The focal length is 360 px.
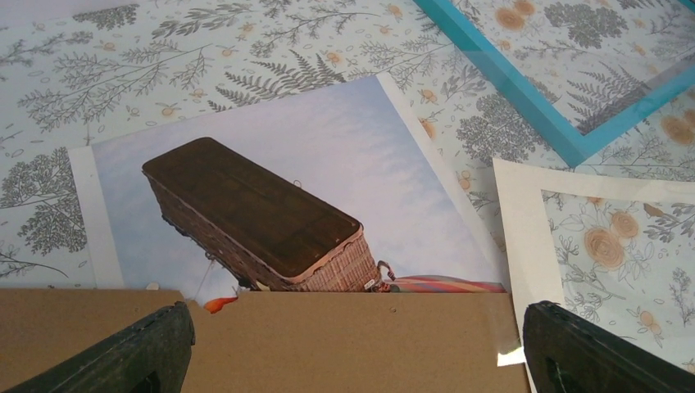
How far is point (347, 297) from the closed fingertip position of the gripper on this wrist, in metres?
0.174

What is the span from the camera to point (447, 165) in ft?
1.104

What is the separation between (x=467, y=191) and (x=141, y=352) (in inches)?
11.74

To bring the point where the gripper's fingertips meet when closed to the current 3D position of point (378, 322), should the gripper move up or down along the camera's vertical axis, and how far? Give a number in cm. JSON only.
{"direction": "down", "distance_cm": 5.9}

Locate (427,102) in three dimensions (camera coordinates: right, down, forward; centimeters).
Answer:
(8.1, -9.6, 36.7)

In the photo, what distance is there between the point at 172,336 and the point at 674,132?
1.795ft

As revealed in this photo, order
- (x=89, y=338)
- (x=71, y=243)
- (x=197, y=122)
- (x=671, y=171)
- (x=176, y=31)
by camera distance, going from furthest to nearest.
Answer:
(x=671, y=171) > (x=176, y=31) > (x=197, y=122) > (x=71, y=243) > (x=89, y=338)

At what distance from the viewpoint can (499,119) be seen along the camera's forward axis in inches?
14.75

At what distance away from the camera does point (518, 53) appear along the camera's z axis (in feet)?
1.399

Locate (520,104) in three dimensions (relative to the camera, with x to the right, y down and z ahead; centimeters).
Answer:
(18.5, -9.8, 38.0)

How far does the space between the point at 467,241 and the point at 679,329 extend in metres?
0.197

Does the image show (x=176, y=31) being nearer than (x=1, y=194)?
No

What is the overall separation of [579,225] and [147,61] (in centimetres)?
43.6

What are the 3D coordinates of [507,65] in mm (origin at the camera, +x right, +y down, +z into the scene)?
(175, -143, 387)

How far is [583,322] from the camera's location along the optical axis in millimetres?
75

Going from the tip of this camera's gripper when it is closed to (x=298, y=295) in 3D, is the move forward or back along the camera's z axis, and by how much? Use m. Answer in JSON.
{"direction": "forward", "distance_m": 0.164}

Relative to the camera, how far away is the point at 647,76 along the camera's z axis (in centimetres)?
45.0

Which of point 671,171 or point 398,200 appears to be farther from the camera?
point 671,171

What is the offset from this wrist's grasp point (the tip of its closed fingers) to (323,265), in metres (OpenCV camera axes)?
(-0.022, 0.020, 0.180)

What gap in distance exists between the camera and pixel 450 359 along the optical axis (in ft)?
0.843

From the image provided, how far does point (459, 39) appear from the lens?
1.336ft

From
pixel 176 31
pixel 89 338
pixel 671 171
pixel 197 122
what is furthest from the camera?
pixel 671 171

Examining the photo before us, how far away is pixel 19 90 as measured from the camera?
298 mm

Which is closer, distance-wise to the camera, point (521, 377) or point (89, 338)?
point (89, 338)

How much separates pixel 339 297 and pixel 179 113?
0.697 ft

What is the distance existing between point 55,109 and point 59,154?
0.046m

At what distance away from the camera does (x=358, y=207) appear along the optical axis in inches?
11.89
